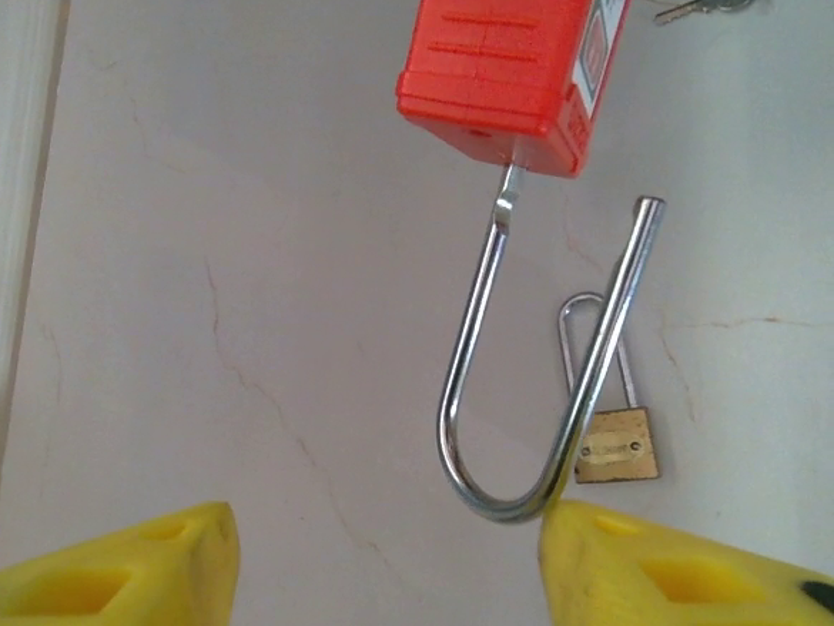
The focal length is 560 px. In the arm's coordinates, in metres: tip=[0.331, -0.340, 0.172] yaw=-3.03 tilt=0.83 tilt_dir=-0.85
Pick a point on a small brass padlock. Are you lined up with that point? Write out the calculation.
Small brass padlock: at (616, 448)
Spot straight below the gripper: (586, 476)
Error right in the image ≈ 0.011 m
Error up in the image ≈ 0.010 m
Image right, in the arm's axes = (cos(yaw), sin(yaw)) = (cos(-3.03), sin(-3.03)) = (-0.994, -0.111)
Image up, in the arm's axes = (-sin(yaw), cos(yaw)) = (0.111, -0.994)
Move = error right * image right + error up * image up = 0.011 * (-0.994, -0.111) + 0.010 * (0.111, -0.994) = (-0.010, -0.011) m
Goal = tip + move = (0.331, -0.340) + (-0.010, -0.011) = (0.321, -0.351) m
Distance to move = sqrt((-0.010)^2 + (-0.011)^2) = 0.015 m
Lined up (within 0.02 m)? 0.015 < 0.02, so yes
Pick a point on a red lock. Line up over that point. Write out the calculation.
Red lock: at (506, 73)
Spot straight below the gripper: (586, 476)
Error right in the image ≈ 0.034 m, ignoring height (the point only appears left of the landing spot because of the viewpoint)
Error up in the image ≈ 0.056 m
Image right, in the arm's axes = (cos(yaw), sin(yaw)) = (cos(-3.03), sin(-3.03)) = (-0.994, -0.111)
Image up, in the arm's axes = (-sin(yaw), cos(yaw)) = (0.111, -0.994)
Move = error right * image right + error up * image up = 0.034 * (-0.994, -0.111) + 0.056 * (0.111, -0.994) = (-0.028, -0.059) m
Goal = tip + move = (0.331, -0.340) + (-0.028, -0.059) = (0.303, -0.399) m
Distance to move = sqrt((-0.028)^2 + (-0.059)^2) = 0.065 m
Lined up already (within 0.02 m)? 0.065 >= 0.02, so no
